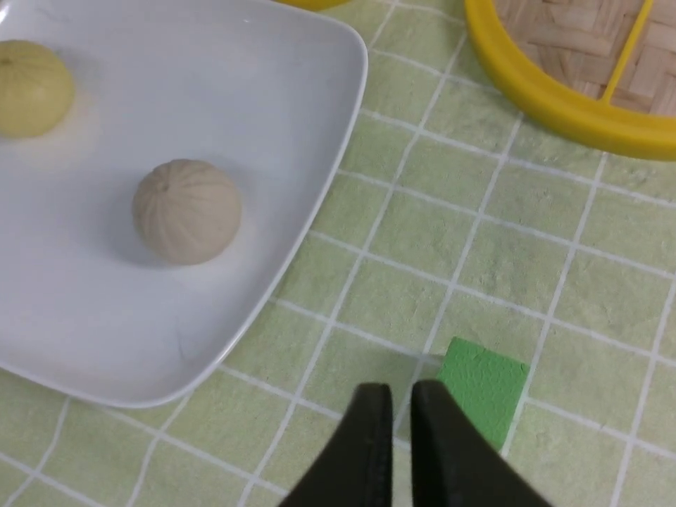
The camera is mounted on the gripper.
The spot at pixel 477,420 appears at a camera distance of 0.251 metres.
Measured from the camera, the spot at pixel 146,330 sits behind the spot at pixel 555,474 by 0.050 metres.
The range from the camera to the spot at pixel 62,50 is 0.401 metres.
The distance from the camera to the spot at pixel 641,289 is 0.298 metres.
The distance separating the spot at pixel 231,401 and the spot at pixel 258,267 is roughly 0.067 metres.
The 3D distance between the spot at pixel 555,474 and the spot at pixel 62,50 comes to 0.364 metres.
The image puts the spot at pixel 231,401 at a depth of 0.302 metres.
